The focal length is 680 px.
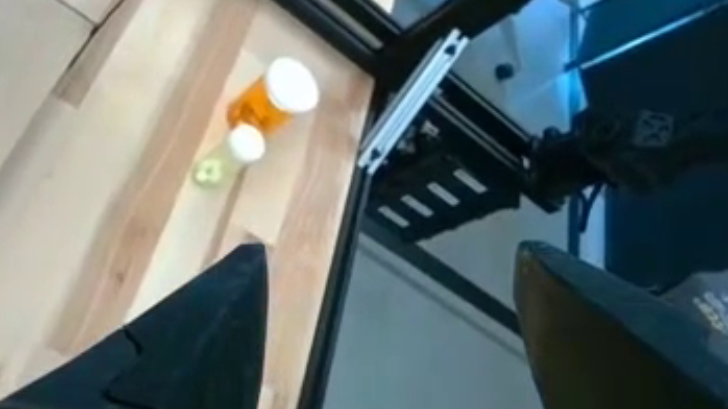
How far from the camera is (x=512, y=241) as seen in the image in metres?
2.256

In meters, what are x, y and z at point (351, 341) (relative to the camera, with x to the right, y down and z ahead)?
(-0.033, 0.322, 1.631)

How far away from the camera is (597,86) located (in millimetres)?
2868

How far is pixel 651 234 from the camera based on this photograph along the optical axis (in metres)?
2.469

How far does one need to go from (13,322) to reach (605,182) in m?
0.610

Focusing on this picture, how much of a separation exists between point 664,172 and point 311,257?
39.9cm

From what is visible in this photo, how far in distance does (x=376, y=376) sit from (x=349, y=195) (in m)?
1.133

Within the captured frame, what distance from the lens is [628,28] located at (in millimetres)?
2862

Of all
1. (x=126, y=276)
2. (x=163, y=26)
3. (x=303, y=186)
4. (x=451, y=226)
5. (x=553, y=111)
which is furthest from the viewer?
(x=553, y=111)

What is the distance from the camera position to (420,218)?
0.845 metres

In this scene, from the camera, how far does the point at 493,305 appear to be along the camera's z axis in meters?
2.059

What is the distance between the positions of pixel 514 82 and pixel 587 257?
71.9cm

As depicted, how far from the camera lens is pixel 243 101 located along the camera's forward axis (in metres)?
0.521

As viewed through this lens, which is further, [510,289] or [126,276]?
[510,289]

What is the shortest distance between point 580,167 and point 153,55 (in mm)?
482

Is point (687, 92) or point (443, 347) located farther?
point (687, 92)

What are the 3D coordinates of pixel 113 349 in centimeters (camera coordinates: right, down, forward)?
(-2.6, 1.5, 7.0)

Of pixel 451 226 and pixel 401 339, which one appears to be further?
pixel 401 339

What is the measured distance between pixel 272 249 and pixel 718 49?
2496mm

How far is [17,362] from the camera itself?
14.79 inches

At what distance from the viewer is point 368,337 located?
167.3cm

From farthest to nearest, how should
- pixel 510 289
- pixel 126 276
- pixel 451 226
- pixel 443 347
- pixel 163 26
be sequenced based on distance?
pixel 510 289
pixel 443 347
pixel 451 226
pixel 163 26
pixel 126 276

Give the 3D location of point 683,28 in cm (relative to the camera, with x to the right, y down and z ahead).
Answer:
(124.8, -69.3, 266.0)
